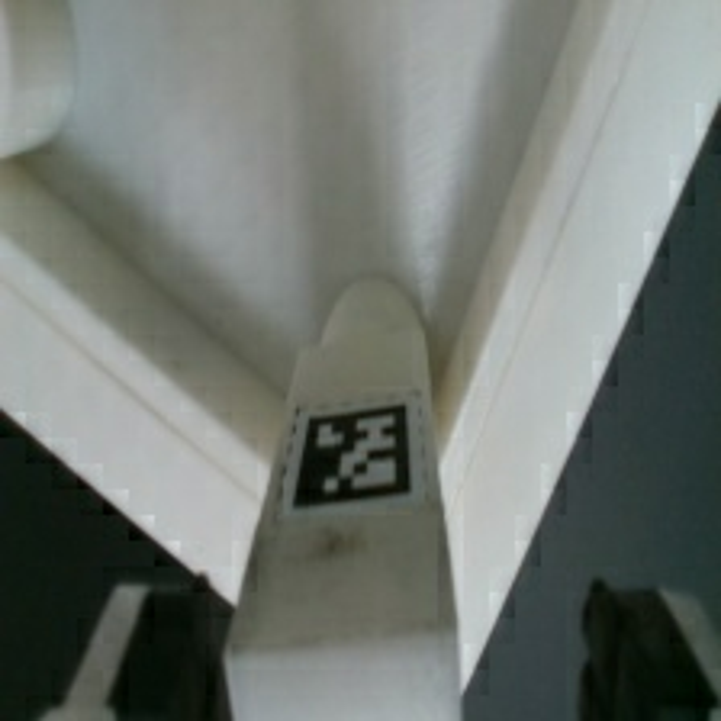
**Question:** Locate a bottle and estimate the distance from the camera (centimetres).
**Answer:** I can't tell, because I don't see any bottle.

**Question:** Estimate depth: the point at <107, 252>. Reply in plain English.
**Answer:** The point at <107, 252> is at a depth of 15.1 centimeters.

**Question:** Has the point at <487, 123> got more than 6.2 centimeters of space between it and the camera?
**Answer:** Yes

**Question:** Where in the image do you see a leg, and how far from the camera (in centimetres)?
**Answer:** <362, 484>, 8.7 centimeters

